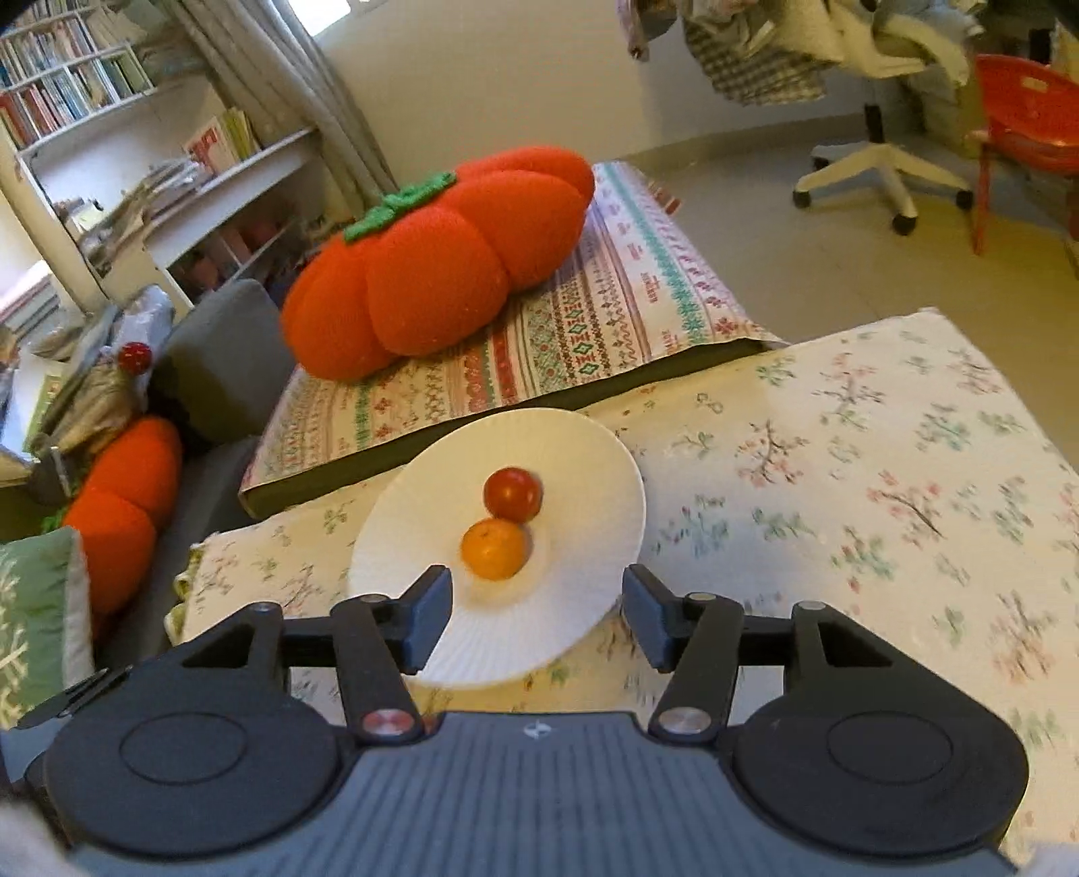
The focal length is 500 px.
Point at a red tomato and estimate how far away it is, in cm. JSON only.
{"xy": [512, 494], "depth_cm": 33.8}
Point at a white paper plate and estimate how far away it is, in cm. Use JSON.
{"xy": [579, 473], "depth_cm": 33.7}
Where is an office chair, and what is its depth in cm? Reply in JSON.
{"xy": [881, 163], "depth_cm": 90.6}
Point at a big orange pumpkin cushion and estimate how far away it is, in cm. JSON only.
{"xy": [431, 270], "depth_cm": 37.5}
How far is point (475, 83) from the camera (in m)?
1.438
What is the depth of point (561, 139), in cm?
158.8
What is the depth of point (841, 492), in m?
0.279
